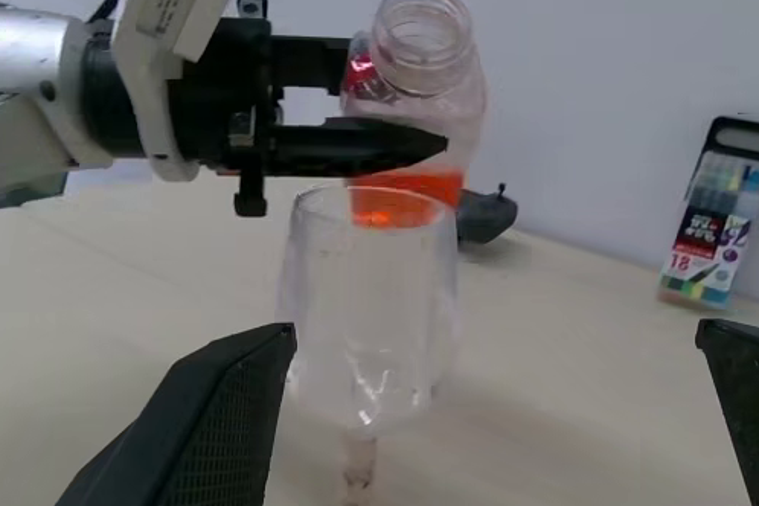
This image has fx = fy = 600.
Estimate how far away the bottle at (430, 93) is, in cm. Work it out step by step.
True size ~ 6.3 cm
Opposite edges: (345, 76), (485, 105)
Size in pixels = sqrt((485 - 345)**2 + (105 - 76)**2) = 143 px
Distance = focal length * true size / size in pixels = 600 * 6.3 / 143 = 26.4 cm
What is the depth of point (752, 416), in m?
0.09
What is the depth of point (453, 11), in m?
0.25
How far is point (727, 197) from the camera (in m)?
0.60
